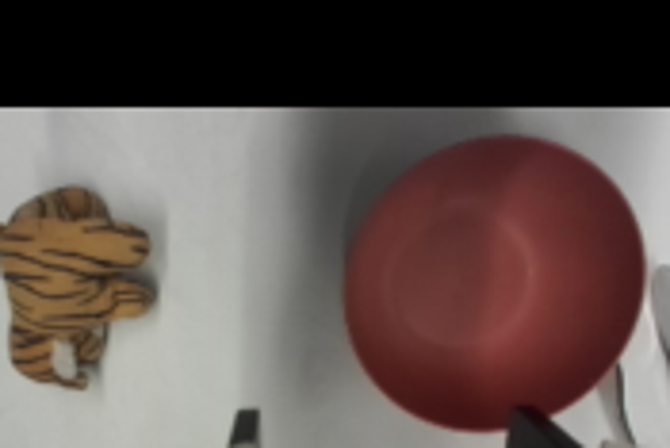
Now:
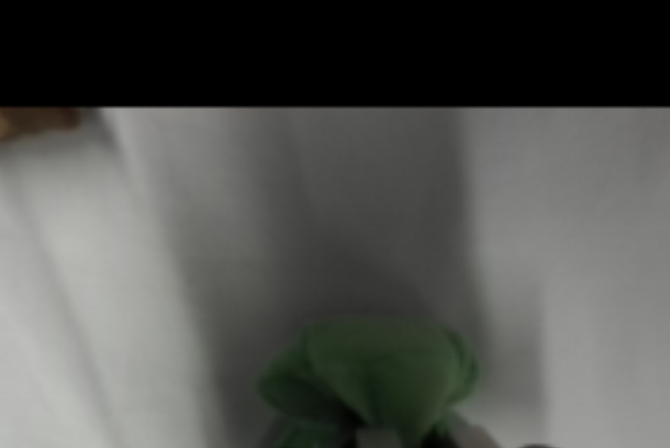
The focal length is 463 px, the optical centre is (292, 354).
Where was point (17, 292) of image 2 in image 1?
[38, 419]
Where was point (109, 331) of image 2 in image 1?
[73, 446]
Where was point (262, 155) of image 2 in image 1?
[160, 400]
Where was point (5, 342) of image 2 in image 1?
[24, 437]
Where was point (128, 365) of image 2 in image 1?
out of view
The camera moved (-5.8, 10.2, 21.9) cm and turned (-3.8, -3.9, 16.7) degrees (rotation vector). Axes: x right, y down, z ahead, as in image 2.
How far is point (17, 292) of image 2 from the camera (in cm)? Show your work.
Match in image 1: (38, 419)
Lens distortion: small
With the camera's turn undone = (38, 419) rotated by (3.8, 3.9, -16.7) degrees = (103, 449)
Parallax in y = 449 - 292 = 157 px
Pixels from centre = 449 - 354 = 95 px
Depth = (focal length * move down - pixels from centre * move ahead) / parallax = (463 * 10.2 - 95 * 21.9) / 157 = (4722.6 - 2080.5) / 157 = 2642.1 / 157 = 16.8 cm
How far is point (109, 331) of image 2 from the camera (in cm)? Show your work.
Match in image 1: (73, 446)
Lens distortion: small
With the camera's turn undone = (73, 446) rotated by (3.8, 3.9, -16.7) degrees = (142, 465)
Parallax in y = 465 - 331 = 134 px
Pixels from centre = 465 - 354 = 111 px
Depth = (focal length * move down - pixels from centre * move ahead) / parallax = (463 * 10.2 - 111 * 21.9) / 134 = (4722.6 - 2430.9) / 134 = 2291.7 / 134 = 17.1 cm
